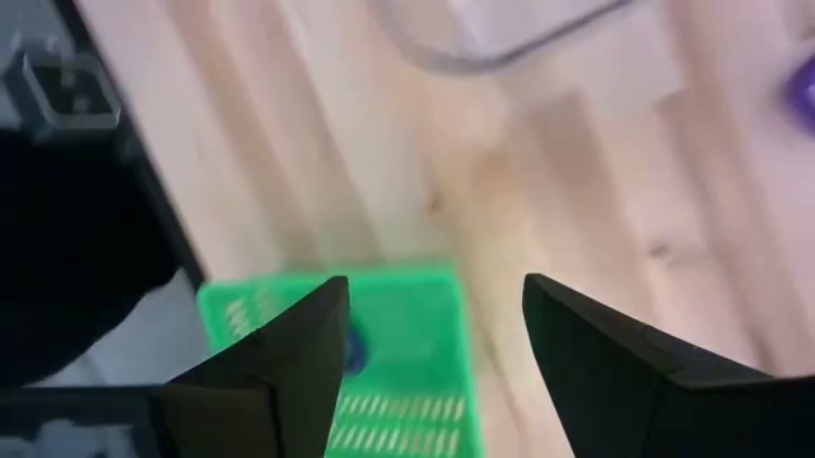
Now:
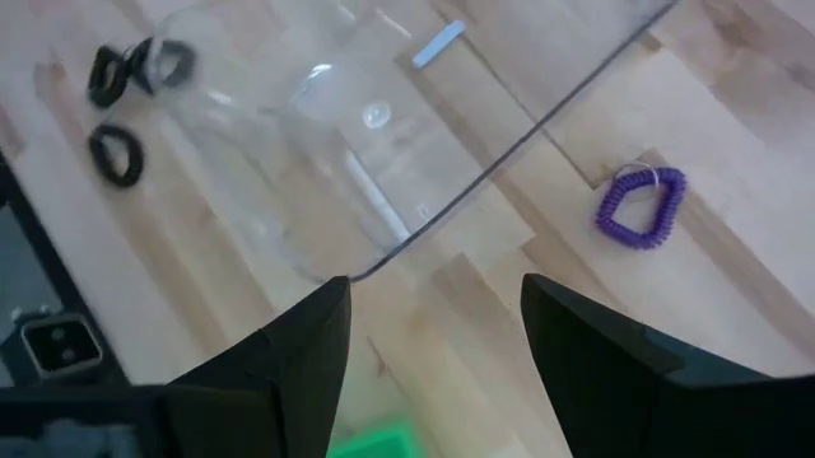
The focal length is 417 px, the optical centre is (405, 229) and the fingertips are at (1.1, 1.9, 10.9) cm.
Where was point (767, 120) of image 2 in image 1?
out of view
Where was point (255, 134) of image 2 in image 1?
out of view
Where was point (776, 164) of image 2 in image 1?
out of view
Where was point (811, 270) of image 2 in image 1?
out of view
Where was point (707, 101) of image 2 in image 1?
out of view
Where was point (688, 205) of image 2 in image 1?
out of view
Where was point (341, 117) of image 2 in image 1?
out of view
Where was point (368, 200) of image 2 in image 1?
out of view
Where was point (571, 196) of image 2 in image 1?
[761, 43]
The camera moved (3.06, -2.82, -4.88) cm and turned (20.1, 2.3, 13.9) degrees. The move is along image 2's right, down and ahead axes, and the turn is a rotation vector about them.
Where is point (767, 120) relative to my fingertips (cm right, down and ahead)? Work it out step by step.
In image 1: out of view, so can't triangulate
Depth by eye ≈ 23.6 cm
Right of the camera ≈ 20.8 cm
Down from the camera ≈ -6.3 cm
From the fingertips = (right, down, depth) - fingertips = (20.8, -6.3, 23.6) - (1.1, 1.9, 10.9) = (19.7, -8.2, 12.7) cm
Between the fingers? no
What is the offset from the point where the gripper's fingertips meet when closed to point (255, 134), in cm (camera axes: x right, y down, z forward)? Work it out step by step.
In image 1: out of view, so can't triangulate
Depth by eye ≈ 31.3 cm
Right of the camera = (x - centre x) · depth / focal length = (255 - 405) · 31.3 / 417 = -11.3 cm
Down from the camera = (y - centre y) · depth / focal length = (134 - 229) · 31.3 / 417 = -7.1 cm
From the fingertips = (right, down, depth) - fingertips = (-11.3, -7.1, 31.3) - (1.1, 1.9, 10.9) = (-12.4, -9.0, 20.4) cm
Between the fingers? no
